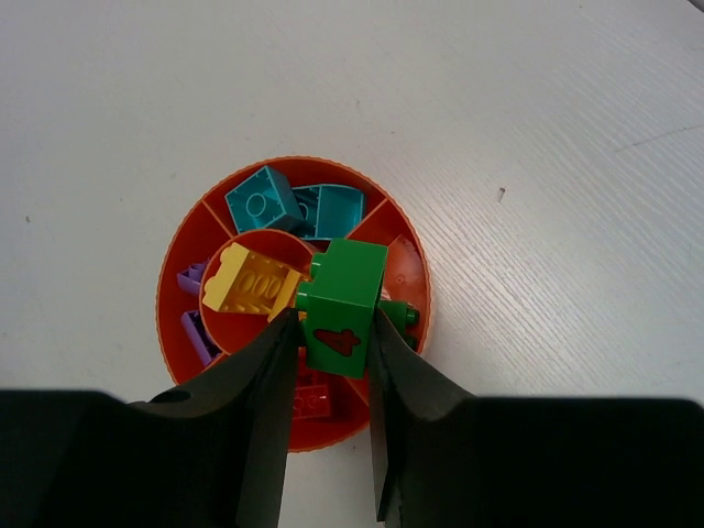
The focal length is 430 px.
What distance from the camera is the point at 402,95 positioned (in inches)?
12.45

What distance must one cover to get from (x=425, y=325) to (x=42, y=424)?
0.178 metres

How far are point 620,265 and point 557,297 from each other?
0.141 ft

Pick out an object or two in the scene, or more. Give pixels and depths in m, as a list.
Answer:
- green brick (343, 306): 0.127 m
- red brick (310, 398): 0.227 m
- yellow brick (251, 284): 0.205 m

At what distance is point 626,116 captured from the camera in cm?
27.7

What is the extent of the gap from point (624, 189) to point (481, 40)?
0.472 feet

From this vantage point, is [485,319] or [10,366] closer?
[485,319]

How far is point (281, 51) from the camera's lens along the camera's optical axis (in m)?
0.346

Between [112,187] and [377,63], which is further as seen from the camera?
[112,187]

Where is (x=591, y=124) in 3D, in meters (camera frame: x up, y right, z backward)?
(0.096, 0.157, -0.281)

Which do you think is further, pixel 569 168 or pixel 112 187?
pixel 112 187

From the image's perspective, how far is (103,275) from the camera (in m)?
0.362

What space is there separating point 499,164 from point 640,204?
90 mm

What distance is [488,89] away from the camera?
301mm

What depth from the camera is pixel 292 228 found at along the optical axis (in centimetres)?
23.7

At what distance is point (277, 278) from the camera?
8.55 inches

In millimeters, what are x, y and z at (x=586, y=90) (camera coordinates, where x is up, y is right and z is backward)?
(120, 156, -284)

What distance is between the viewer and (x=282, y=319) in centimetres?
13.1
